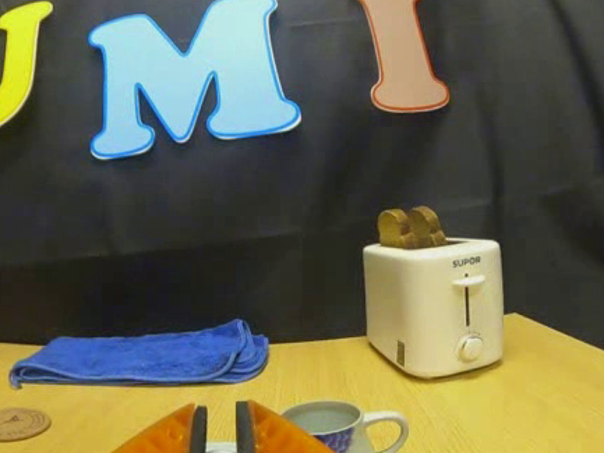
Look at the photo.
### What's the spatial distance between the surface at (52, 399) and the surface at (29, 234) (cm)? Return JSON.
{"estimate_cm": 34.9}

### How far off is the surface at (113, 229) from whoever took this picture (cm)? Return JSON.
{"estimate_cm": 67.3}

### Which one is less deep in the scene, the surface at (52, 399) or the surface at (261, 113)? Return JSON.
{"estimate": "surface at (52, 399)"}

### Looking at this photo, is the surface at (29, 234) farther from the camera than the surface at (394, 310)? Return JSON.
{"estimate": true}

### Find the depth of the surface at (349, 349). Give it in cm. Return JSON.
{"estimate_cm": 64.8}

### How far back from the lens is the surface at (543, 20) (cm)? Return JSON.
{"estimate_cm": 69.3}

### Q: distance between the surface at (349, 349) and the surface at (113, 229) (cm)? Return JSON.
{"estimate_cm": 42.8}

